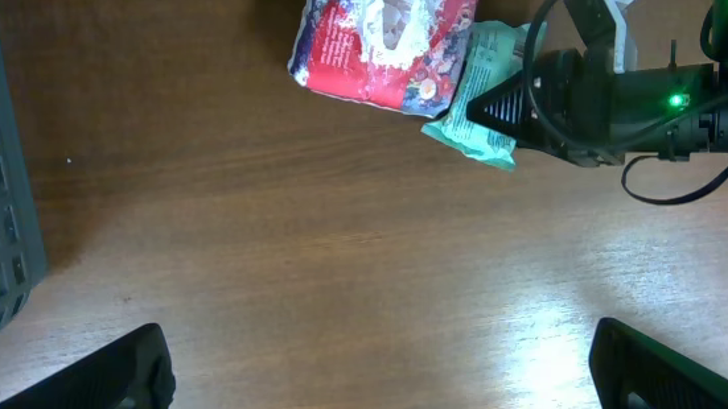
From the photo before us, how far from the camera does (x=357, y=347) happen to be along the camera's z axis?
16.38 inches

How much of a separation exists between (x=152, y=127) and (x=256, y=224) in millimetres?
119

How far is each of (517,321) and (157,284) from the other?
34.1 centimetres

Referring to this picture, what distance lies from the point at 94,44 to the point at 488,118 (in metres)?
0.32

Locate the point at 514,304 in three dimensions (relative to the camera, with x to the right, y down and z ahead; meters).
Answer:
(0.150, 0.099, 0.423)

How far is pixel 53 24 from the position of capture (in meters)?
0.34

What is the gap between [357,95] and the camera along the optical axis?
1.064ft

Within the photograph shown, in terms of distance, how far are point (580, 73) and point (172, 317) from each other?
38.6 cm

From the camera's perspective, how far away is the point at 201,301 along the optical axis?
0.39 metres

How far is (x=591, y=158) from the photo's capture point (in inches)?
11.60

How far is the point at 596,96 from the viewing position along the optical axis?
265 mm

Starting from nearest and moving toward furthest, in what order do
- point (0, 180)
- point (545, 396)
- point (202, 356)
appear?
point (0, 180)
point (202, 356)
point (545, 396)

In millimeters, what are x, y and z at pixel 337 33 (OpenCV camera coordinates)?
(-18, -120, 299)

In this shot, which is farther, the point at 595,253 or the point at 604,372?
the point at 595,253

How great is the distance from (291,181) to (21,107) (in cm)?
22.1

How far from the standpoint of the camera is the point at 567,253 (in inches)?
16.46

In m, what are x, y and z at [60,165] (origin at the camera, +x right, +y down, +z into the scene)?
(-0.251, -0.032, 0.364)

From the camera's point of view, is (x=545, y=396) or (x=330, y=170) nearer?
(x=330, y=170)

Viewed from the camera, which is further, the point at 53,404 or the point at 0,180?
the point at 0,180

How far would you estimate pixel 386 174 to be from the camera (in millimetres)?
388

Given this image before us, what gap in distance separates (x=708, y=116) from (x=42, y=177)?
1.594ft

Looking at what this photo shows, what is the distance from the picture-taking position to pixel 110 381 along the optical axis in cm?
7.8

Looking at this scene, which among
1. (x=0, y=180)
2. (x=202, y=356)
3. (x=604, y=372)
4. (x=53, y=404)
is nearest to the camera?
(x=53, y=404)
